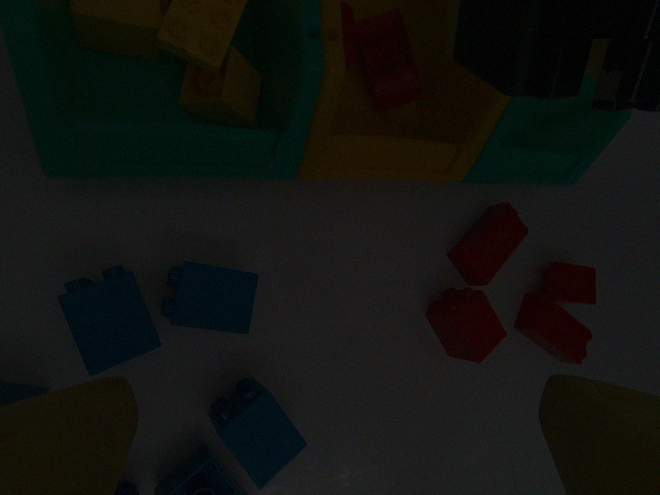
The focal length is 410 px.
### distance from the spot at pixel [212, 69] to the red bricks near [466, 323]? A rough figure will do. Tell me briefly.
Best guess: 0.22 m.

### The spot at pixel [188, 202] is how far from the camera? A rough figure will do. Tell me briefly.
I'd say 0.23 m.

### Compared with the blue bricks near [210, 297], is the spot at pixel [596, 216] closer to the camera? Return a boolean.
false

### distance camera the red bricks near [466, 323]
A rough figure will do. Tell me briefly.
Roughly 0.27 m.

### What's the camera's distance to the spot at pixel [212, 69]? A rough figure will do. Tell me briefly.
The depth is 0.21 m.

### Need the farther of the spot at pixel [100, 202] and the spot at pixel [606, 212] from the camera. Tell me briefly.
the spot at pixel [606, 212]

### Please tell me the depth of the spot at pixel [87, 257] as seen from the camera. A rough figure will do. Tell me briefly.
Somewhere near 0.21 m.

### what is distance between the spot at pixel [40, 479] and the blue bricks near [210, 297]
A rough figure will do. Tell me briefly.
Somewhere around 0.14 m.

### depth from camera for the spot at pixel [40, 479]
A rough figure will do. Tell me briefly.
Close to 0.07 m.

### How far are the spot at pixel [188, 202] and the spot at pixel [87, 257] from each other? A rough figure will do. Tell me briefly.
That's roughly 0.06 m.

